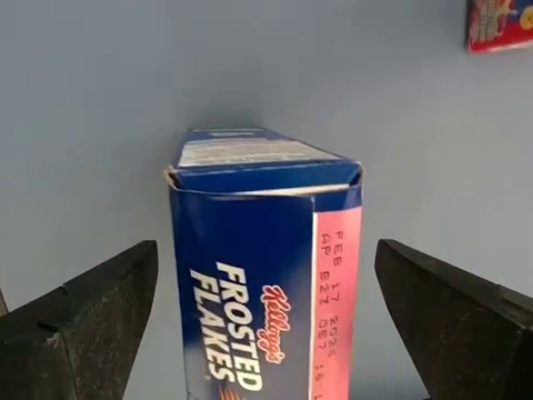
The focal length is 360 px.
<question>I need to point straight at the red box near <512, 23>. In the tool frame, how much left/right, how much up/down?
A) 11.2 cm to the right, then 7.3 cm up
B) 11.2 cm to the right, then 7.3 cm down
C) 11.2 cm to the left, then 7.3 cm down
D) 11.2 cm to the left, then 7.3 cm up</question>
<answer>A</answer>
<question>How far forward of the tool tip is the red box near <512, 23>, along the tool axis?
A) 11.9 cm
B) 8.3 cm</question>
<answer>B</answer>
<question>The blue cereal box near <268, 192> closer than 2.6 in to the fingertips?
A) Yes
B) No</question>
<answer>A</answer>
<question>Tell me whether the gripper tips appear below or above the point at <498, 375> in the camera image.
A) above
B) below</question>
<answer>A</answer>
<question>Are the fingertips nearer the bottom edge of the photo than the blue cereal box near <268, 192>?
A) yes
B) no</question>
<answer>A</answer>
